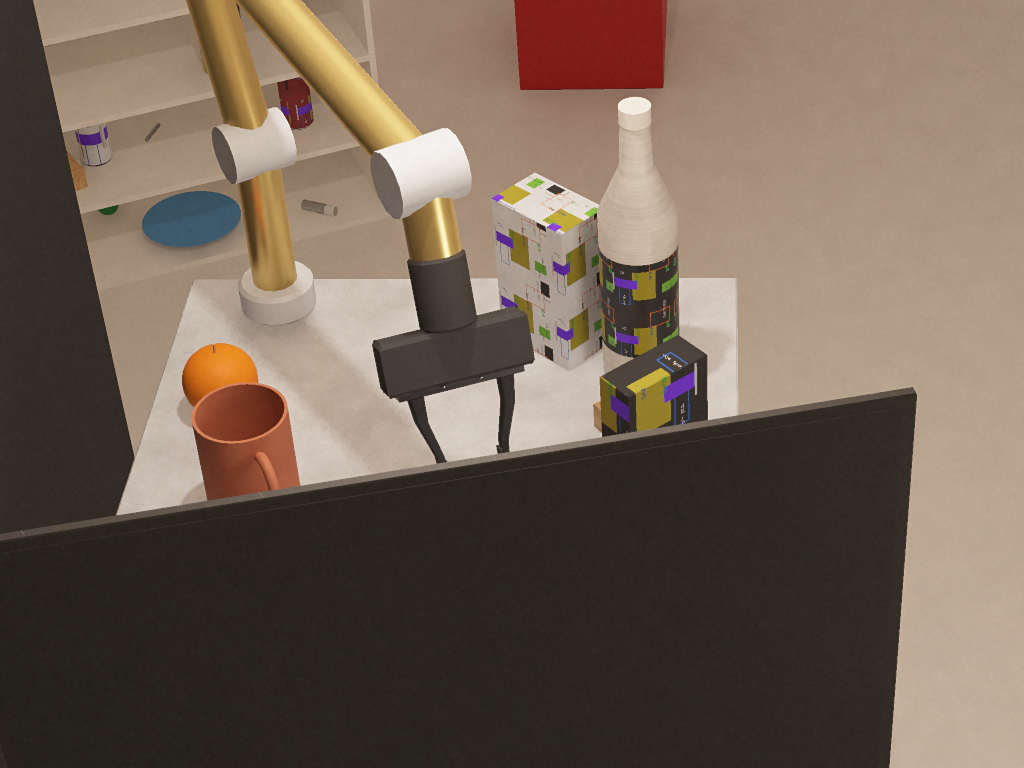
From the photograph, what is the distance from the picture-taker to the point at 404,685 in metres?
1.417

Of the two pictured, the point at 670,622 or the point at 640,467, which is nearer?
the point at 640,467

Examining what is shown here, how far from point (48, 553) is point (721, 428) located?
0.418m

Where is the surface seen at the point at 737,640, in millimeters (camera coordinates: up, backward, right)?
(-173, -1447, 152)

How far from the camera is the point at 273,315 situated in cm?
221.0

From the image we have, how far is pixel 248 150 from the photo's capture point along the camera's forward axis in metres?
2.096

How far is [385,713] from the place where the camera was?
4.691ft

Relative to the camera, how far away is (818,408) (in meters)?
1.335

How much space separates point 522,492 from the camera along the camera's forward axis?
4.369 feet

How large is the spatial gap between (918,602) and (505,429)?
1.233 m

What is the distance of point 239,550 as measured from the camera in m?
1.320

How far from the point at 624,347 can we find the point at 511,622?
2.337 feet

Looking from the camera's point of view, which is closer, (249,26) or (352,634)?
(352,634)

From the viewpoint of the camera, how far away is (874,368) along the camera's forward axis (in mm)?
3347

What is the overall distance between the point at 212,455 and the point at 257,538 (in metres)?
0.624

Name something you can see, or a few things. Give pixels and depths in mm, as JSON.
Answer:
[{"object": "box", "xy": [550, 266], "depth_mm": 2069}, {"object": "mug", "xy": [249, 457], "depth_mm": 1923}]

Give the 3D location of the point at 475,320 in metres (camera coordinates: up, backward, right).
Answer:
(0.055, -1.844, -0.031)

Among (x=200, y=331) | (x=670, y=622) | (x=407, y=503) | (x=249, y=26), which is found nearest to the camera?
(x=407, y=503)
